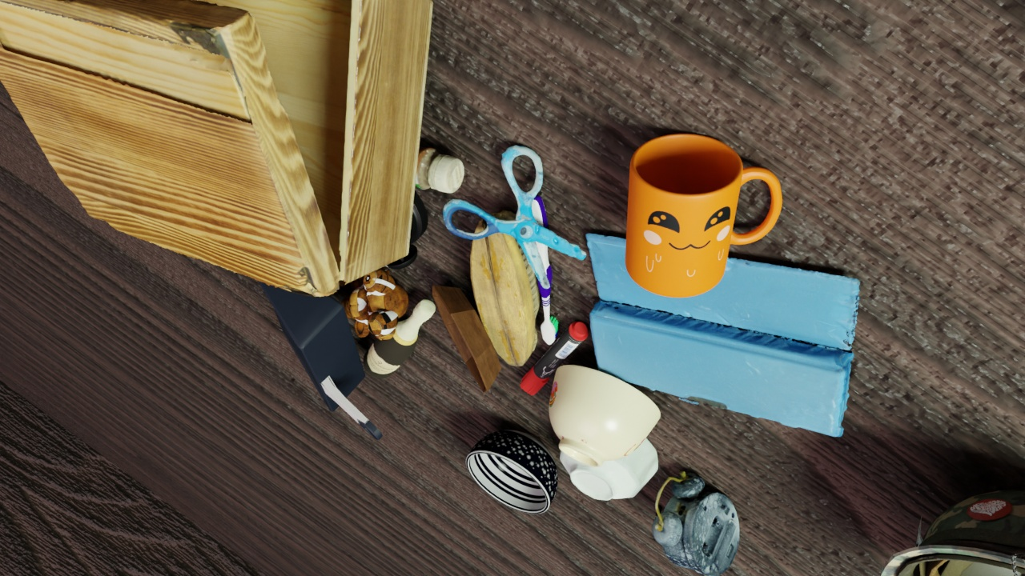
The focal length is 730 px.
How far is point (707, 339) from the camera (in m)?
0.630
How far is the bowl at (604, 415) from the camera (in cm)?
76.1
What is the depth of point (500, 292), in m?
0.717
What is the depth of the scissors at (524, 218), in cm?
65.6
